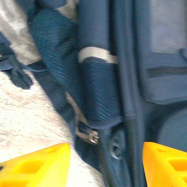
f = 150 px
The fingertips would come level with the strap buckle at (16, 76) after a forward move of 7.2 cm.
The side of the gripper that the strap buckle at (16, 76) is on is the left.
